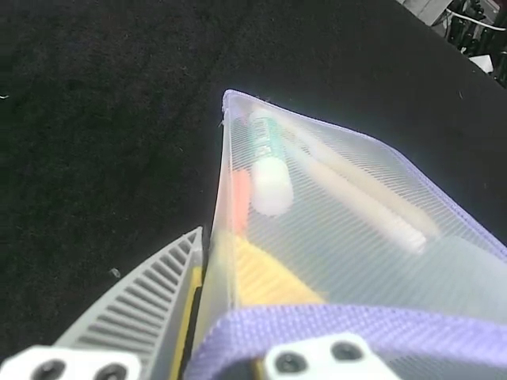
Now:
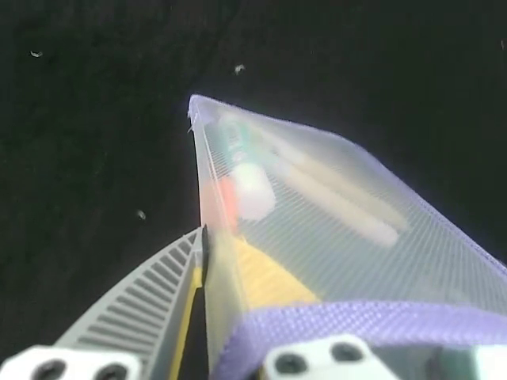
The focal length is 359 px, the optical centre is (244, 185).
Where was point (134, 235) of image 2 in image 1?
hidden
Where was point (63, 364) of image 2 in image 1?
on the gripper
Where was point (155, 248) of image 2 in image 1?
hidden
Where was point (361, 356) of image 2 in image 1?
on the gripper
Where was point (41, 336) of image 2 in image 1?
out of view
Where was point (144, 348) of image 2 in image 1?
on the gripper
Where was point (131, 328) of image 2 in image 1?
on the gripper
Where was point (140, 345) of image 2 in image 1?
on the gripper
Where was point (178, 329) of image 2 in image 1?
on the gripper
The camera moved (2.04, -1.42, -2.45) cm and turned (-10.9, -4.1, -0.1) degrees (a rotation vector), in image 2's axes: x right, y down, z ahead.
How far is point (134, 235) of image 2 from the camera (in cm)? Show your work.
Same point in image 1: hidden, so can't triangulate
Depth by eye ≈ 24.9 cm
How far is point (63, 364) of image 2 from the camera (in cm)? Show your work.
Same point in image 1: it moves with the camera, so can't triangulate
Depth by eye ≈ 7.0 cm
